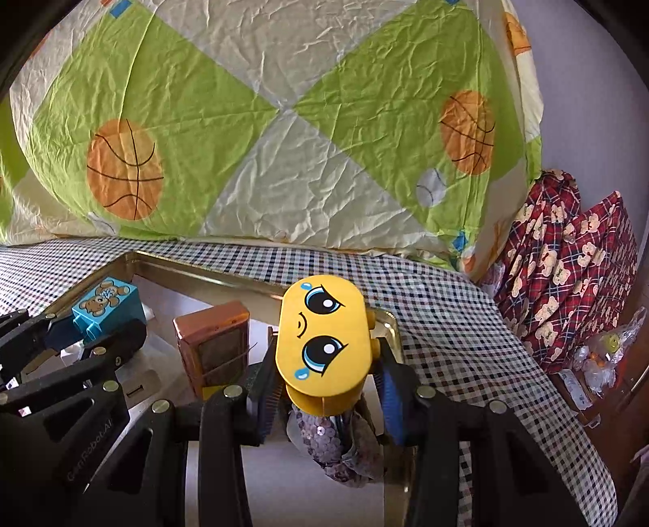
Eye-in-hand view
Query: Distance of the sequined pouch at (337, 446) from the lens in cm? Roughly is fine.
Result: 10 cm.
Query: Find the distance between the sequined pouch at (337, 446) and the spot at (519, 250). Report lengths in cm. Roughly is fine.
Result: 58 cm.
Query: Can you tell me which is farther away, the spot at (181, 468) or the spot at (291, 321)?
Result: The spot at (291, 321).
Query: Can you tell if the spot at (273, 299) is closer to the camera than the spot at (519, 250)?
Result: Yes.
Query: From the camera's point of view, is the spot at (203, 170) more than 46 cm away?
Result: No.
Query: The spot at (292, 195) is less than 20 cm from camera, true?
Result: No.
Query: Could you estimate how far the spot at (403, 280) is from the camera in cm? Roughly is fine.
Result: 35 cm.
